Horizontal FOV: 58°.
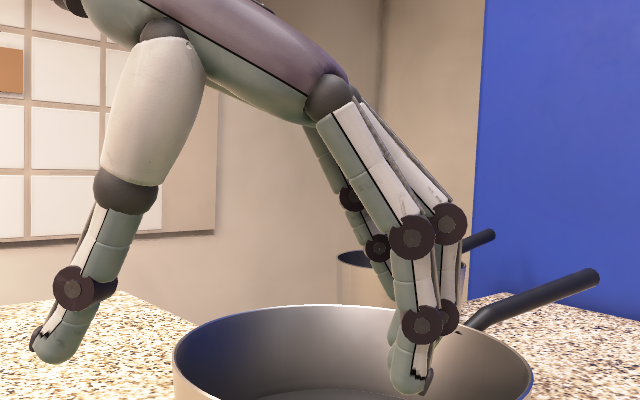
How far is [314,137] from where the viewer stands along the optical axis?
0.830ft

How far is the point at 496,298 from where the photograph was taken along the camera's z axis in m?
0.991

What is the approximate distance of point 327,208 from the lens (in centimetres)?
208.6

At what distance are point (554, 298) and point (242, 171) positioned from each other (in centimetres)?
134.2

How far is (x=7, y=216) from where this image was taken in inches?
53.55

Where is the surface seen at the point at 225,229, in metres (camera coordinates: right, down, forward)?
(-0.294, 0.092, 1.799)

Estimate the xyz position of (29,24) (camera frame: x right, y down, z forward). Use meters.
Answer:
(-0.684, -0.413, 1.362)

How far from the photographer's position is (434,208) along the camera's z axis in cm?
21.4

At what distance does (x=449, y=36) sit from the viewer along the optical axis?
1.983 m

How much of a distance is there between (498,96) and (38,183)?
1074 mm

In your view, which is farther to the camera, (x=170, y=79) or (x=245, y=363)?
(x=245, y=363)

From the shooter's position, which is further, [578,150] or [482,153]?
[482,153]

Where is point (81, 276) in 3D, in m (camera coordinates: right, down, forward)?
(-0.086, 0.027, 0.208)

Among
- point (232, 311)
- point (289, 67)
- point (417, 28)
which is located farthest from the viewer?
point (417, 28)

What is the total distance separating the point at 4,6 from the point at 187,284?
2.838ft

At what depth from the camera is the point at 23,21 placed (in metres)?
1.350

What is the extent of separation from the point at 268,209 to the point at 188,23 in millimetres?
1720

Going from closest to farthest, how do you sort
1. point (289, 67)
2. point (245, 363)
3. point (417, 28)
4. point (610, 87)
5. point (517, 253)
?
1. point (289, 67)
2. point (245, 363)
3. point (610, 87)
4. point (517, 253)
5. point (417, 28)

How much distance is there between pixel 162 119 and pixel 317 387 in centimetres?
42.4

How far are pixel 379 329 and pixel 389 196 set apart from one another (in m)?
0.384

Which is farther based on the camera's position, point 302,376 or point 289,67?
point 302,376

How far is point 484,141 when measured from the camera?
3.501 ft

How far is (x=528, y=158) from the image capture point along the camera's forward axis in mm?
1004
